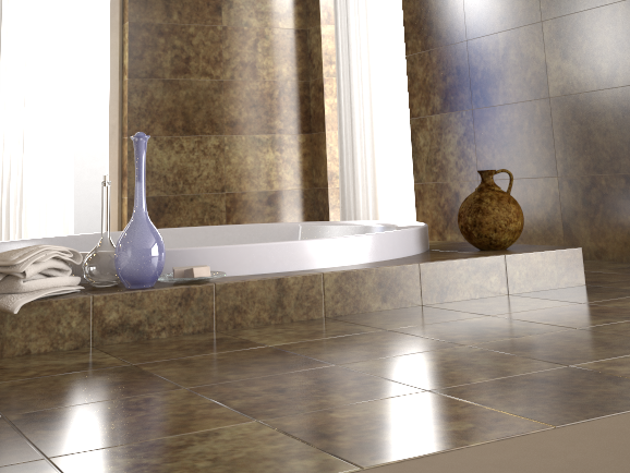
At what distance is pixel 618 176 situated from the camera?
4039mm

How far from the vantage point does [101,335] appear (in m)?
2.58

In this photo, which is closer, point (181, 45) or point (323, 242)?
point (323, 242)

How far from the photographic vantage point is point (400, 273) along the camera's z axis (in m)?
3.00

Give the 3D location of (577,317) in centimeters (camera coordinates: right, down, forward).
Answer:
(68, 20, 262)

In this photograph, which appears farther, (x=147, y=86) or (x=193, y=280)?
(x=147, y=86)

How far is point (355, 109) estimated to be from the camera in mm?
5837

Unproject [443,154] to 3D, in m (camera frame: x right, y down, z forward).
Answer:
(0.69, -0.43, 5.14)

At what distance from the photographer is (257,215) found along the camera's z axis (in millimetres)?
6289

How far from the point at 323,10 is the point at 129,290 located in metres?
3.99

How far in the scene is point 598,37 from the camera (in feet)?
13.2

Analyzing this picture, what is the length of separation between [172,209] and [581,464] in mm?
4844

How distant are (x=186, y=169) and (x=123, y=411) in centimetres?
432

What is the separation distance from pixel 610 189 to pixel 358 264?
152 centimetres

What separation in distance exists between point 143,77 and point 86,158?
2.62 meters

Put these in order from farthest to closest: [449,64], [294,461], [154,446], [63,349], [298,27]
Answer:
1. [298,27]
2. [449,64]
3. [63,349]
4. [154,446]
5. [294,461]

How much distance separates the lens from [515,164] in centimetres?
462

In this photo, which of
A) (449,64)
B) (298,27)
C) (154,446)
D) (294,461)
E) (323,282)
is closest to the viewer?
(294,461)

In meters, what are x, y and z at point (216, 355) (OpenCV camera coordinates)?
(-0.22, 0.26, 2.33)

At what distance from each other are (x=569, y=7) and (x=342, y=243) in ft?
6.05

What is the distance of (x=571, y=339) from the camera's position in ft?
7.53

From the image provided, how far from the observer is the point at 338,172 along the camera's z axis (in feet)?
20.8
